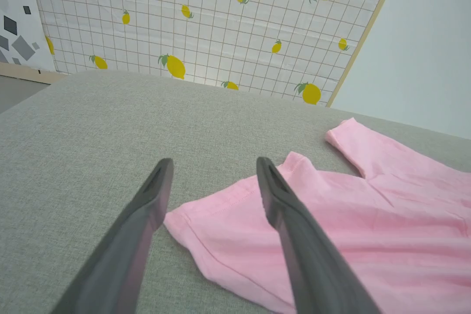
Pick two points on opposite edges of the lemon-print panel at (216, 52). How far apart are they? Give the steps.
Physical size ~ 124.8 cm
Edges: (54, 52), (357, 52)
Size in the image = 357 - 54 = 303 px
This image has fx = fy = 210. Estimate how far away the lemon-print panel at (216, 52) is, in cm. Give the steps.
Depth = focal length * physical size / size in the image = 210 * 124.8 / 303 = 86.5 cm
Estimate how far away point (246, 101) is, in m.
0.381
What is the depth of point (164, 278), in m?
0.151
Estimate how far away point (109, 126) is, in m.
0.275
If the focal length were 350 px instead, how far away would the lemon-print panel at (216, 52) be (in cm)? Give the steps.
Depth = focal length * physical size / size in the image = 350 * 124.8 / 303 = 144.2 cm
